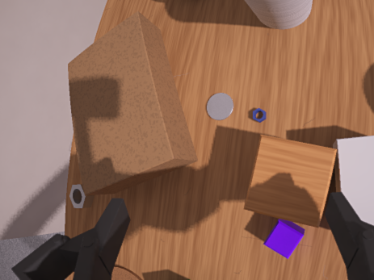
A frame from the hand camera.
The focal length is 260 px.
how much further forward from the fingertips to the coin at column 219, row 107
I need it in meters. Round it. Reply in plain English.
Looking down the gripper's axis, the fingertips are behind the coin at column 219, row 107 by 0.12 m.
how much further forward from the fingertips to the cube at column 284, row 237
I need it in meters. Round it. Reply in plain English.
Looking down the gripper's axis, the fingertips are behind the cube at column 284, row 237 by 0.03 m.
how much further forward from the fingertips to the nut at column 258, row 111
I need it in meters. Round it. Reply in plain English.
Looking down the gripper's axis, the fingertips are behind the nut at column 258, row 111 by 0.10 m.
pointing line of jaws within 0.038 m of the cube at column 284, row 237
Nope.
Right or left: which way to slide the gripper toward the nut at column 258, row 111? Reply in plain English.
In the photo, the nut at column 258, row 111 is found to the right of the gripper.
